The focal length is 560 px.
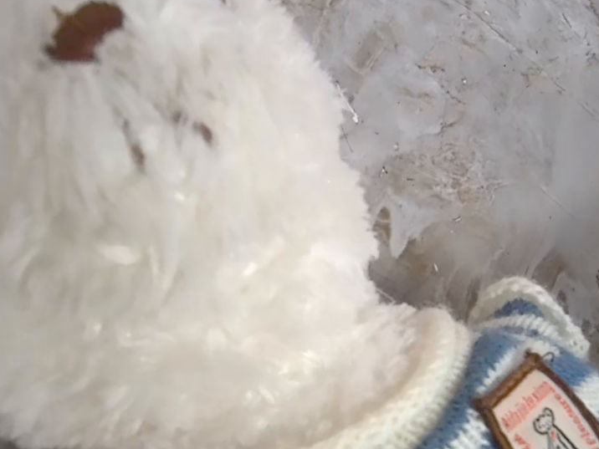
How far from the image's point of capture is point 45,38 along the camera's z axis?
0.328ft

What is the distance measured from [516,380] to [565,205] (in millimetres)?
192

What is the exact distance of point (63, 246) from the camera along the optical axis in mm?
93

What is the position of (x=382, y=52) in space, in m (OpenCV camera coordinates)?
(0.038, -0.071, 0.283)

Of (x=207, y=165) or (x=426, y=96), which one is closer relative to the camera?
(x=207, y=165)

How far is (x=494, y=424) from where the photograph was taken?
4.43 inches

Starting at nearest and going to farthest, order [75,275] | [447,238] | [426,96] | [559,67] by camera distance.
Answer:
[75,275] → [447,238] → [426,96] → [559,67]

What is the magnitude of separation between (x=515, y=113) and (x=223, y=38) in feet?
0.770

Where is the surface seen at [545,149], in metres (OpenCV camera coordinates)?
(0.123, -0.032, 0.303)

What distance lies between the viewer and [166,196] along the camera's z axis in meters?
0.093

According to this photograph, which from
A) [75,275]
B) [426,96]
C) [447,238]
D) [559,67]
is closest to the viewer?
[75,275]

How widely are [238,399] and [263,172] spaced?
38mm

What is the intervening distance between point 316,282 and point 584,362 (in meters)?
0.080

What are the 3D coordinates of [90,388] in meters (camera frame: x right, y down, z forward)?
(-0.037, 0.027, 0.095)

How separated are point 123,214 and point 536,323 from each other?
0.350ft

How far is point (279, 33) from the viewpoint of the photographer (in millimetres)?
116

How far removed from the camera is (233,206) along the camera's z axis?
3.80 inches

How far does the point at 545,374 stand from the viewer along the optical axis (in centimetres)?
12.8

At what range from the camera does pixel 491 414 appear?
0.113 m

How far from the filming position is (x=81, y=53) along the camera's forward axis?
0.098 m

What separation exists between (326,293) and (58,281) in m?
0.048

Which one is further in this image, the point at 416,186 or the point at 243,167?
the point at 416,186

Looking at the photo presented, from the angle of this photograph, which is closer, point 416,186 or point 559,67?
point 416,186
